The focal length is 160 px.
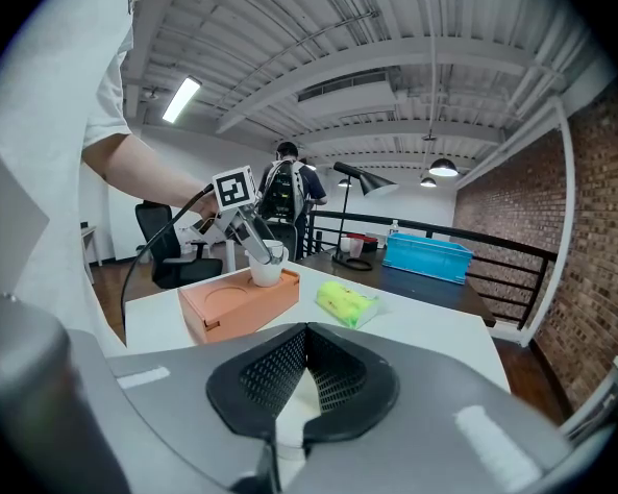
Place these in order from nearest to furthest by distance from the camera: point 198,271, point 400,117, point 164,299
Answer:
point 164,299 → point 198,271 → point 400,117

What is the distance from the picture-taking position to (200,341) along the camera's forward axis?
0.227m

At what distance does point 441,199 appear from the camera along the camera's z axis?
4112mm

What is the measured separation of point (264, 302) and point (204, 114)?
173.33 inches

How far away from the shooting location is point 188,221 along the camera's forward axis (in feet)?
9.321

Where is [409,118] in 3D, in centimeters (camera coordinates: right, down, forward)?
(204.2, -261.2, 235.3)

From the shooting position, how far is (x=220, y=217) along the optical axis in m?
0.260

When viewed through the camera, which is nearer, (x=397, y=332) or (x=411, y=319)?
(x=397, y=332)

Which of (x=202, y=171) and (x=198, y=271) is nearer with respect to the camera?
(x=198, y=271)

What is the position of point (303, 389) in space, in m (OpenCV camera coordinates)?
(-0.007, 0.206, 0.182)

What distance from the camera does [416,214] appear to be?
4.545 meters

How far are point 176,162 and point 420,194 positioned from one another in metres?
6.708

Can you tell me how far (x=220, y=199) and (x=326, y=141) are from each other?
427.5 centimetres

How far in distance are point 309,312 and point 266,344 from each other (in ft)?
1.043

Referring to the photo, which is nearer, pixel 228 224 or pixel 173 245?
pixel 228 224

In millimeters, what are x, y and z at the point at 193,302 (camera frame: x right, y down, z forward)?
(-203, 98, 231)

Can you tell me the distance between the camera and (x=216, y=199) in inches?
10.45

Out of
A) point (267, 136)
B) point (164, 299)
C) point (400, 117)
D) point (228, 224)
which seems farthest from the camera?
point (267, 136)

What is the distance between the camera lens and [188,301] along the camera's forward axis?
22.6cm

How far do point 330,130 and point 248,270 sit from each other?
426.1 cm

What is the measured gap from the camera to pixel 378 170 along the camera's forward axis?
16.597ft

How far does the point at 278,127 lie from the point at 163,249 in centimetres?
393.9

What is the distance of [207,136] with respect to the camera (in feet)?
9.308
